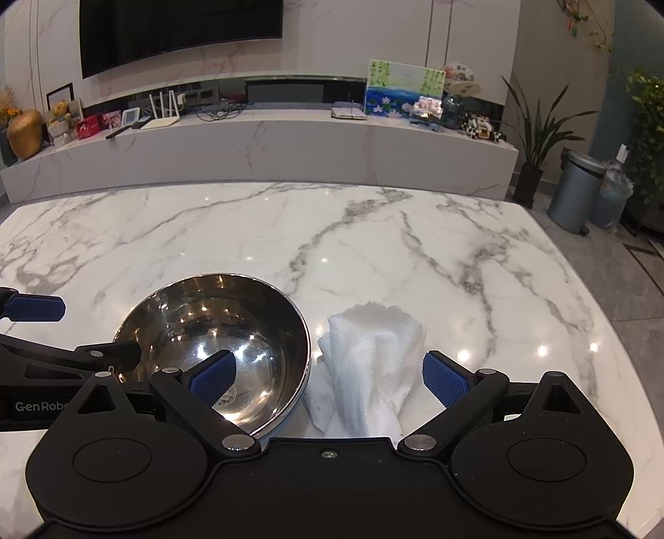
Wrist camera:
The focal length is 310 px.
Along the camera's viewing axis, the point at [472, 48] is 111 cm out.
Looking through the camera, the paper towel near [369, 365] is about 21 cm away.
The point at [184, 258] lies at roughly 34 cm from the camera.
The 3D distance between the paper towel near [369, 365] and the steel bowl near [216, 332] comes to 11 cm.
